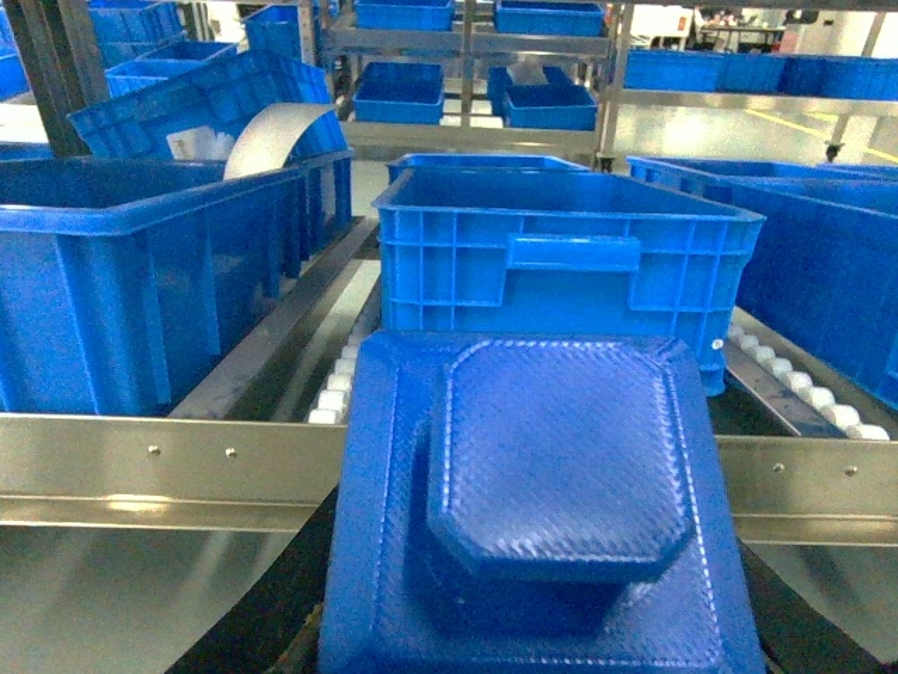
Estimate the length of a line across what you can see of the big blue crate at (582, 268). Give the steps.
True span ≈ 30.4 cm
Edges: (381, 227), (735, 299)
Apparent span = √((735 - 381)² + (299 - 227)²) = 361 px
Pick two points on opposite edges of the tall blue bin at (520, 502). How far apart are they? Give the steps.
True span ≈ 4.3 cm
Edges: (338, 502), (726, 502)
Apparent span = 726 - 338 = 388 px
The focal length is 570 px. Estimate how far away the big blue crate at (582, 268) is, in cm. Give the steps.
Distance = focal length · true span / apparent span = 570 · 30.4 / 361 = 48.0 cm
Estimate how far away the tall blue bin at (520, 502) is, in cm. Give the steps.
Distance = focal length · true span / apparent span = 570 · 4.3 / 388 = 6.3 cm
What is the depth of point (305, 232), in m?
0.87
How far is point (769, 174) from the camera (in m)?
1.23
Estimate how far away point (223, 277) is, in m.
0.55
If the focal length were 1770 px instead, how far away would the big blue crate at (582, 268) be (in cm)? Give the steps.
Distance = focal length · true span / apparent span = 1770 · 30.4 / 361 = 149.1 cm
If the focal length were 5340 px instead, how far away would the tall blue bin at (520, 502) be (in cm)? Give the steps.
Distance = focal length · true span / apparent span = 5340 · 4.3 / 388 = 59.2 cm
